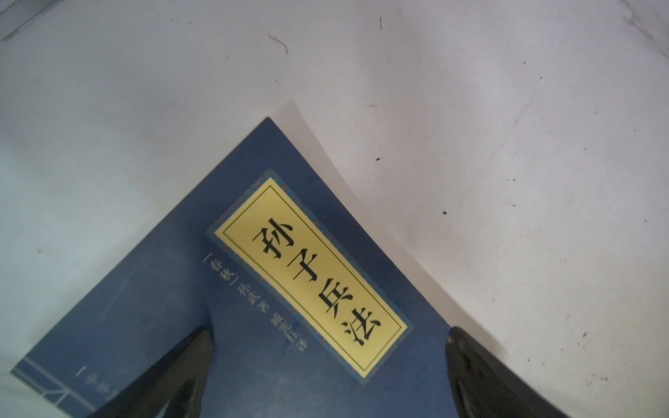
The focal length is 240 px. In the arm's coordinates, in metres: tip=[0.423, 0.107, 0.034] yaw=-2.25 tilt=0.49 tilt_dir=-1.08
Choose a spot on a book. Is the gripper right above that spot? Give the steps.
Book: pixel (259, 262)
Where the gripper would land: (323, 332)
Gap right in the image ~ -0.027 m
Gap up in the image ~ 0.030 m
Image right, in the arm's axes = (cos(yaw), sin(yaw)) = (cos(-2.25), sin(-2.25)) = (-0.628, -0.778)
Image up, in the arm's axes = (-sin(yaw), cos(yaw)) = (0.778, -0.628)
Move = gap right * image right + gap up * image up = -0.027 * (-0.628, -0.778) + 0.030 * (0.778, -0.628) = (0.040, 0.002) m
Target = tip + move = (0.423, 0.107) + (0.040, 0.002) = (0.463, 0.109) m
Length of the move = sqrt(0.040**2 + 0.002**2) = 0.040 m
Lined up (within 0.02 m)? 0.040 >= 0.02, so no
